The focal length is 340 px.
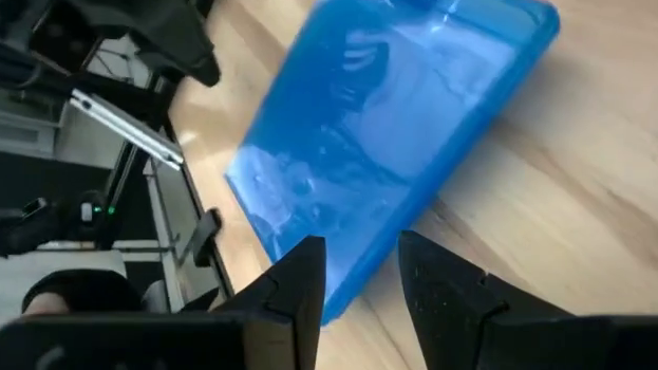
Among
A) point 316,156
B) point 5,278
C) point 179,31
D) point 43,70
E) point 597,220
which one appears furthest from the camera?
point 5,278

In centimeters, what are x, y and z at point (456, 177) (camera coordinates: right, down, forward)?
(6.3, -0.4, 16.9)

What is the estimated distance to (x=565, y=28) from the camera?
0.470ft

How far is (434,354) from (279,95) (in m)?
0.17

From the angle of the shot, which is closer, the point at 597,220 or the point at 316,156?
the point at 597,220

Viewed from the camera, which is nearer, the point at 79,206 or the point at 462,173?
the point at 462,173

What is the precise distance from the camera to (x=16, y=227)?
480 mm

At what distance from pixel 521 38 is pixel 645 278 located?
0.09 m

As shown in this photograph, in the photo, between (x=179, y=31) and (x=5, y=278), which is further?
(x=5, y=278)

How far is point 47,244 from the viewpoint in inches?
20.20

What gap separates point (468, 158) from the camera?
16.6 cm

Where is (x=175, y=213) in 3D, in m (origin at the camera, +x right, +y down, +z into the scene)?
(-1.150, 0.210, 2.570)

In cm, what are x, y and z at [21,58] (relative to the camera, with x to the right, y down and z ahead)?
(-33.0, -13.6, 36.6)

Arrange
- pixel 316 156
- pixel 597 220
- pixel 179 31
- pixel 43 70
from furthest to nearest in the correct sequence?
pixel 43 70 → pixel 179 31 → pixel 316 156 → pixel 597 220

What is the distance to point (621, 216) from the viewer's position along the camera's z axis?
122mm

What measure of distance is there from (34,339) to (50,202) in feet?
2.07

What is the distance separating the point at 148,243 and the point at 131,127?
96.88 inches

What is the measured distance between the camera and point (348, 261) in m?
0.16

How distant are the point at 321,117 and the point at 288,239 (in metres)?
0.07

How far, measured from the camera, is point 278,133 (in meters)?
0.21

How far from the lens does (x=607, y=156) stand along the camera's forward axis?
127mm

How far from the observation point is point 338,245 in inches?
6.50
